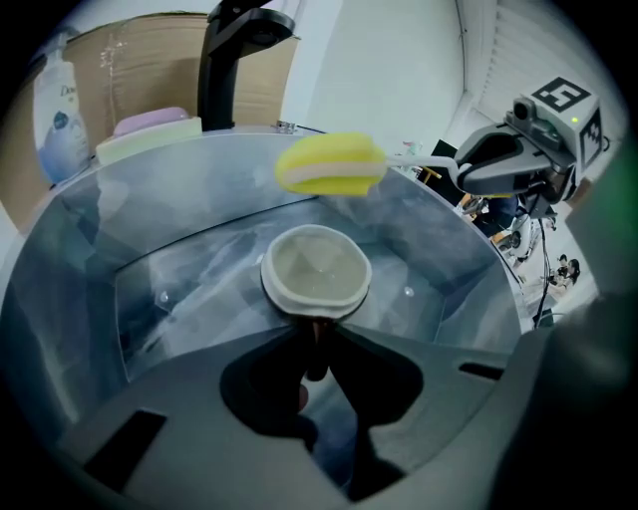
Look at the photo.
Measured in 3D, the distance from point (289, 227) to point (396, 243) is 0.195 m.
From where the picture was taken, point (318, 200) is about 0.342 m away.
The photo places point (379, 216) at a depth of 0.264 m.
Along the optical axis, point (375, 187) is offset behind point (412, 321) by 0.067 m.
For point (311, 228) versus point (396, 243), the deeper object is point (396, 243).
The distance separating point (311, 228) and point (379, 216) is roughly 0.169 m.
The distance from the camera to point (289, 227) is 0.255 m.
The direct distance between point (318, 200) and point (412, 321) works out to 0.302 m.
